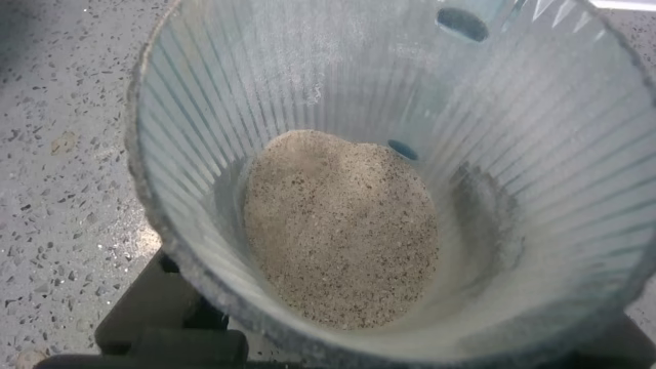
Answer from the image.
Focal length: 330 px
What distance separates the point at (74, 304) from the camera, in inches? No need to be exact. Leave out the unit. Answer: 5
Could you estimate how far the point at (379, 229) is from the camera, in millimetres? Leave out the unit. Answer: 147
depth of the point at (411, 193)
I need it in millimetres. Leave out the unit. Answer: 154
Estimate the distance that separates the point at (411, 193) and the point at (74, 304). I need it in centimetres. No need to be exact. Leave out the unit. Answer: 15
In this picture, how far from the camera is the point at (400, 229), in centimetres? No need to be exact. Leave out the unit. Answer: 15
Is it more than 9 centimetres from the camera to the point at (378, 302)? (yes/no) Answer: yes
